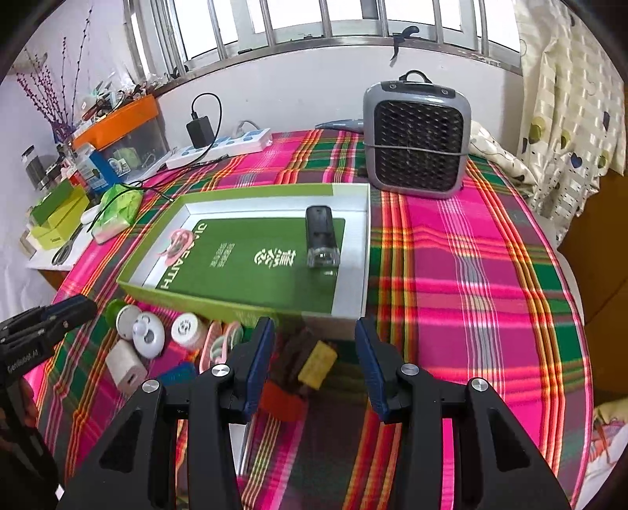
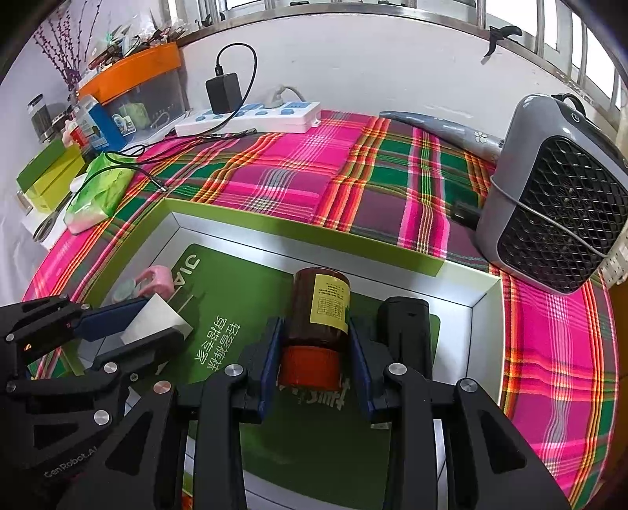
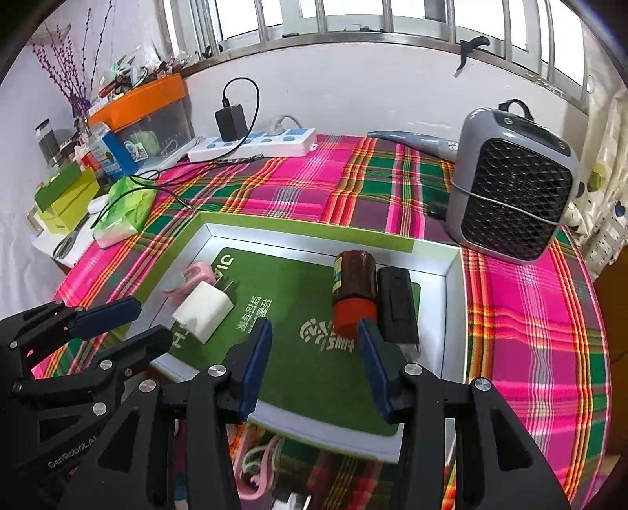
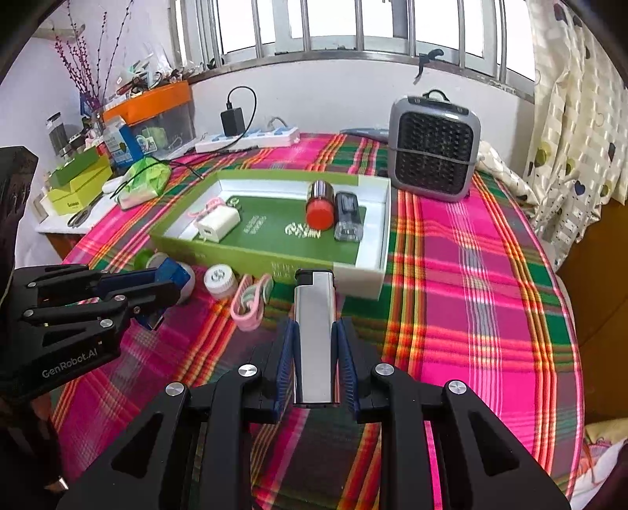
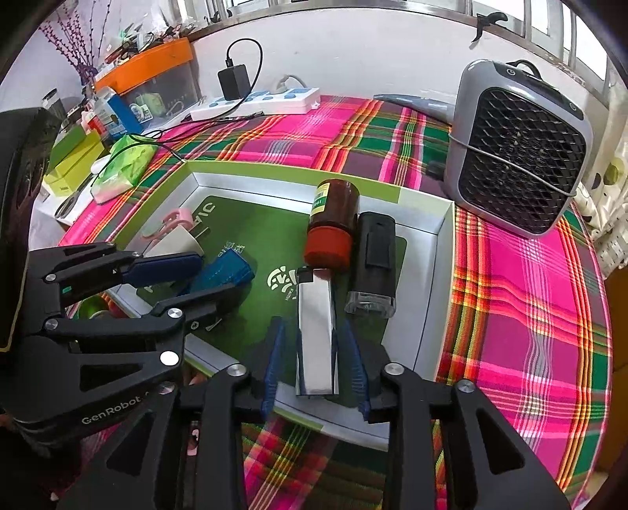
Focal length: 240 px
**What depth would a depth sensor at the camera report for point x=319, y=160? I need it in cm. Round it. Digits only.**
23

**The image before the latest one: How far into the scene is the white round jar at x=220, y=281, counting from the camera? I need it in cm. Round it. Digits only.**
19

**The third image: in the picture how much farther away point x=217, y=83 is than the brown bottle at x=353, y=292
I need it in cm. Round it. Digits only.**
31

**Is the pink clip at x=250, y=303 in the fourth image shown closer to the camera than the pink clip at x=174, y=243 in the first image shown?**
yes

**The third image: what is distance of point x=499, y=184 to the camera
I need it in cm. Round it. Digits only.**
14

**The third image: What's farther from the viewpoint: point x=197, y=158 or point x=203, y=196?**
point x=197, y=158

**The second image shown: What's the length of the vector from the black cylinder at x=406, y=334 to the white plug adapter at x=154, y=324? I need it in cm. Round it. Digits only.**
13

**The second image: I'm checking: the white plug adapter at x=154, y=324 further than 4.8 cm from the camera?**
yes

